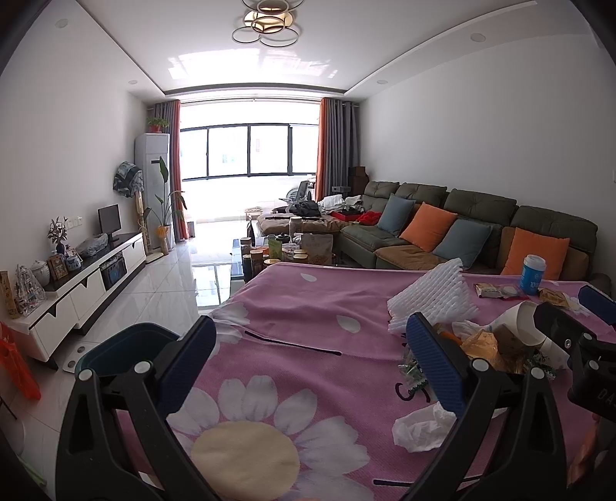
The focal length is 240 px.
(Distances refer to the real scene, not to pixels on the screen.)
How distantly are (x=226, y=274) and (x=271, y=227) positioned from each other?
633 millimetres

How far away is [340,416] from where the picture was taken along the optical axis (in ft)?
0.52

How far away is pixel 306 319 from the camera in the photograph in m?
0.30

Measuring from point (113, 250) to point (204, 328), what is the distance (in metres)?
2.21

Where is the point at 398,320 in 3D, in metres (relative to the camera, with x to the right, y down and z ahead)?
(0.107, 0.088, 0.269)

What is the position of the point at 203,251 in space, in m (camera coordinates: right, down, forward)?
(-1.383, 0.041, 2.808)

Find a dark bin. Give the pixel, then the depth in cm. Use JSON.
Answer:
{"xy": [123, 347], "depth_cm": 26.7}

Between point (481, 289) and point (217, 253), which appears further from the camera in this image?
point (217, 253)

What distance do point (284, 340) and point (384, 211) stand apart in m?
2.21

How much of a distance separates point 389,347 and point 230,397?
0.18 metres

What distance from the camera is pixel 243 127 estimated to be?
415.8 cm

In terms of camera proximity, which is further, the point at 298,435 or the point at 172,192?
the point at 172,192

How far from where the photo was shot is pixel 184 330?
1282 mm

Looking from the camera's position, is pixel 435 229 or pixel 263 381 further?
pixel 435 229

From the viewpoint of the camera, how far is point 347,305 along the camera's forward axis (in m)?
0.33

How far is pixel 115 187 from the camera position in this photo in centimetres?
195.8

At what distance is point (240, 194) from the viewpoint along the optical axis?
4.51 m

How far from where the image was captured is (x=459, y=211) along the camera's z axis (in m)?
1.58
